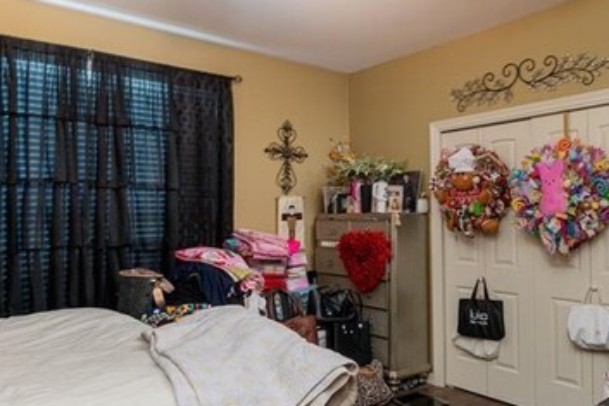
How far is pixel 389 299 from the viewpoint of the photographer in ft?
11.2

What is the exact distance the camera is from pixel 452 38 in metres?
3.47

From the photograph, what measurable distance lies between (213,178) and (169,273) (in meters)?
0.72

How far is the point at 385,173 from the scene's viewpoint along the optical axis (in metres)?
3.74

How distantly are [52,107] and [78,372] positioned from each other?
5.89 ft

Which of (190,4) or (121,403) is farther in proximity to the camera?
(190,4)

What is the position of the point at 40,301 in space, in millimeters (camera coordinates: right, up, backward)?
(-1477, -554, -2783)

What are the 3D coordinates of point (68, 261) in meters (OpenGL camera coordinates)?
(-1.39, -0.35, -2.91)

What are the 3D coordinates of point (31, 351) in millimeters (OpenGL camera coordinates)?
(-1095, -600, -2000)

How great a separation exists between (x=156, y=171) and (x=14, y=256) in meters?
0.94

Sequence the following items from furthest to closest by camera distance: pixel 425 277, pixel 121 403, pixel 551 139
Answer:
pixel 425 277 > pixel 551 139 > pixel 121 403

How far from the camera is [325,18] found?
3.08 metres

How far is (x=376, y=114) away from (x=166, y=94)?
1.75 metres

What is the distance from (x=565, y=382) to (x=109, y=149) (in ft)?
10.4

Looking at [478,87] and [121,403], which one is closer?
[121,403]

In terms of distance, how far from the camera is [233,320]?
203 centimetres

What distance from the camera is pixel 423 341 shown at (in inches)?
142

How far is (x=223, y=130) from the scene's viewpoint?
3.50m

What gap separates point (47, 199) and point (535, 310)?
3069 mm

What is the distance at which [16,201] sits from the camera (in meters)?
2.77

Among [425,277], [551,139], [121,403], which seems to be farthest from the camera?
[425,277]

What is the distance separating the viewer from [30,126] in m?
2.83

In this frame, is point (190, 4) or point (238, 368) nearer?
point (238, 368)
